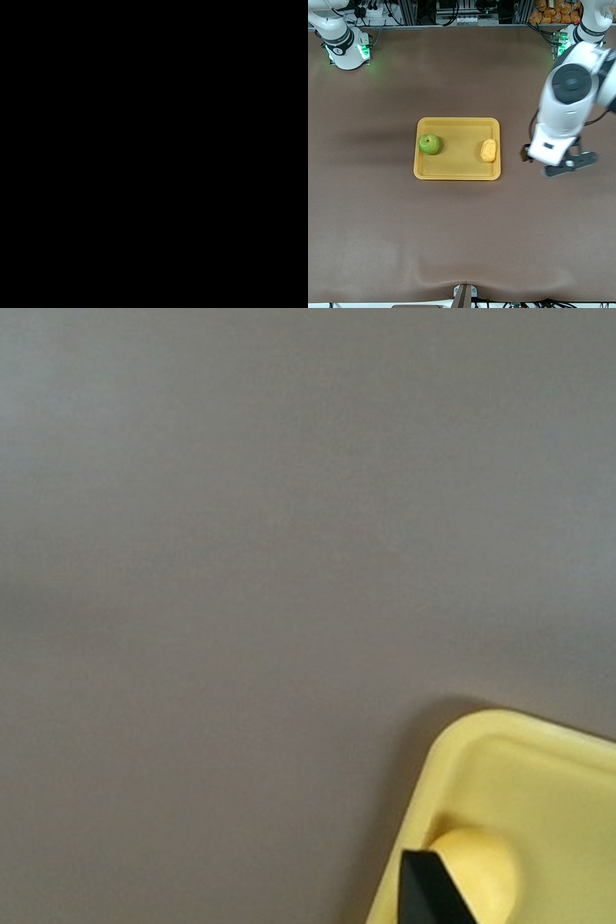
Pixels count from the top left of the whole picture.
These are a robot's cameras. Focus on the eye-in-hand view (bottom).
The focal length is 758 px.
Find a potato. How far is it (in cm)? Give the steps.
Pixel: (476, 870)
Edge pixels: (459, 829), (511, 911)
Span in pixels = sqrt((511 - 459)^2 + (911 - 829)^2) = 97 px
Physical span ≈ 5.9 cm
Distance = focal length * physical span / span in pixels = 758 * 5.9 / 97 = 46.1 cm
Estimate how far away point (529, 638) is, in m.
0.43
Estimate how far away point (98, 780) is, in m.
0.49
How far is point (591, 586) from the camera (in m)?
0.42
